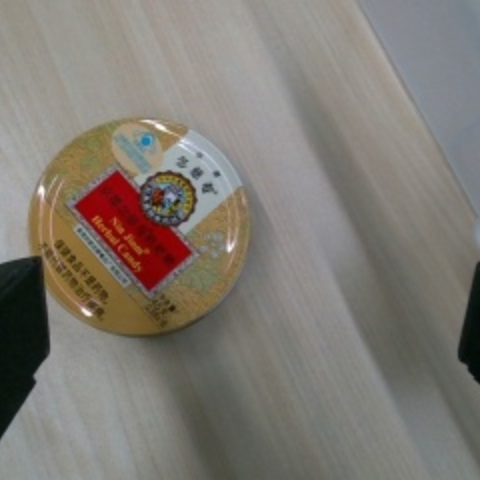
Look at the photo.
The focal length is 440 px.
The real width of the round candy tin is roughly 67 mm.
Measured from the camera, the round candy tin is 135 mm away.
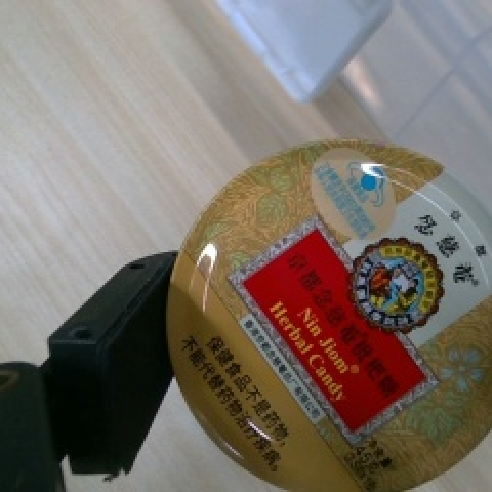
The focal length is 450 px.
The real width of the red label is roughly 12 mm.
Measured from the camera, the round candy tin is 73 mm away.
